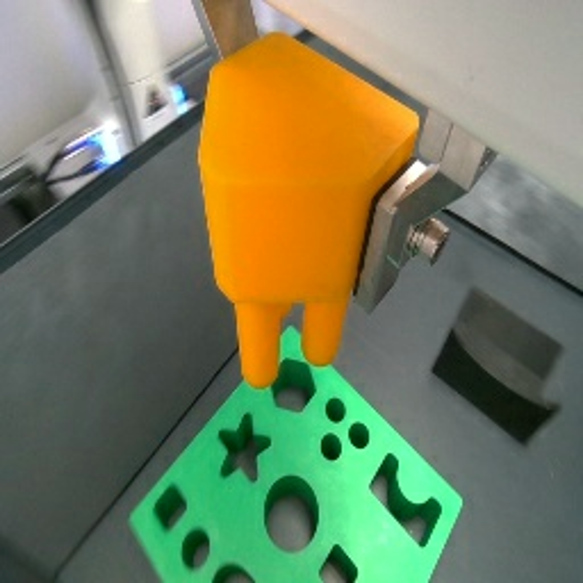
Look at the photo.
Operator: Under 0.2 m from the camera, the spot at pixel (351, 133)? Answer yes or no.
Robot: Yes.
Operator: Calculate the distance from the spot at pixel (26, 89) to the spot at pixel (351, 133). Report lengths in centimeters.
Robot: 85.0 cm.
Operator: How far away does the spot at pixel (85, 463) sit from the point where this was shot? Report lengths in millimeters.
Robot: 374 mm.
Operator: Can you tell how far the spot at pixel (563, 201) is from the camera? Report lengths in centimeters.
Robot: 51.7 cm.
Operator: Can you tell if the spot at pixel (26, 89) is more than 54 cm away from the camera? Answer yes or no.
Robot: Yes.
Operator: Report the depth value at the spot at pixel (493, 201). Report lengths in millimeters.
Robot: 563 mm.
